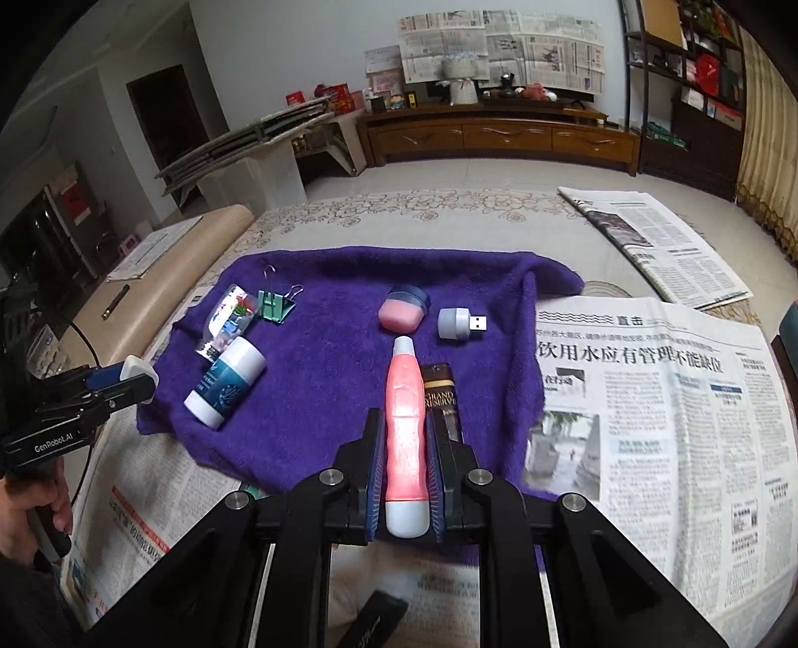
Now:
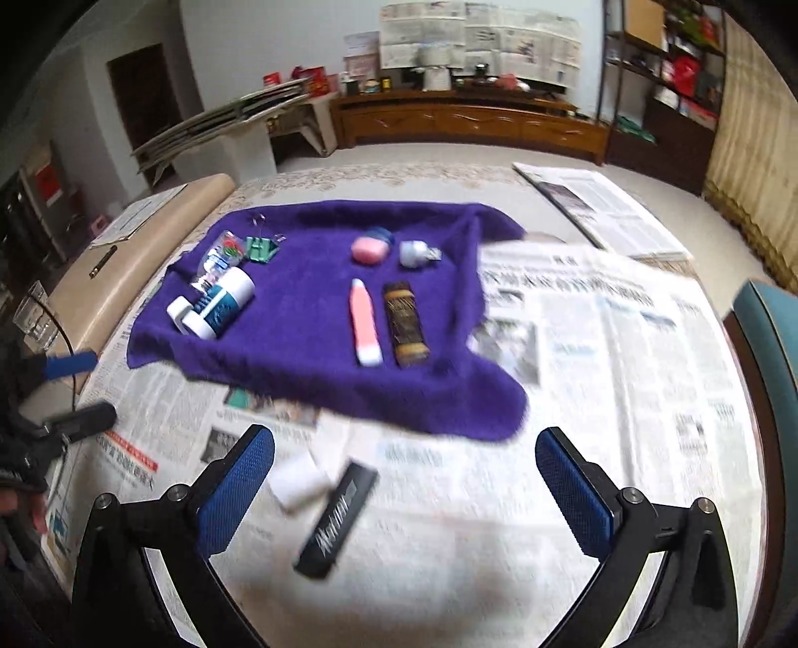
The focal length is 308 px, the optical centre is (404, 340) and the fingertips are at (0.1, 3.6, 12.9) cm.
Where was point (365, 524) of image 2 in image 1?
out of view
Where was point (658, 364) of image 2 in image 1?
[723, 449]
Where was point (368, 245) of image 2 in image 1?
[398, 308]
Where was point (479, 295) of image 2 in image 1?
[538, 391]
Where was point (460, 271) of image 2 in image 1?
[514, 353]
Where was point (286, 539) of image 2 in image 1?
out of view
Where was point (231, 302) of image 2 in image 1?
[237, 380]
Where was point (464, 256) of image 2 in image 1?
[518, 330]
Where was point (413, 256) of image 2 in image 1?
[454, 327]
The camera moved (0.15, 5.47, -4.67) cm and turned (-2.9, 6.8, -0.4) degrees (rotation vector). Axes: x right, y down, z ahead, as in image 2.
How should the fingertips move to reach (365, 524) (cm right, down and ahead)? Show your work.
In image 1: out of view, so can't triangulate
Depth ≈ 15.6 cm
Right of the camera ≈ -2.3 cm
Down from the camera ≈ 10.8 cm
Offset = (right, down, depth) - fingertips = (-2.3, 10.8, 15.6) - (0.1, 3.6, 12.9) = (-2.4, 7.2, 2.7) cm
Would the fingertips close on that exact spot? no
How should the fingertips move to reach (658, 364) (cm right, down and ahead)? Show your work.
In image 1: (723, 449)
Lens distortion: too large to triangulate
Depth ≈ 19.7 cm
Right of the camera ≈ 21.7 cm
Down from the camera ≈ 2.0 cm
Offset = (right, down, depth) - fingertips = (21.7, 2.0, 19.7) - (0.1, 3.6, 12.9) = (21.6, -1.6, 6.8) cm
Would the fingertips close on that exact spot? no
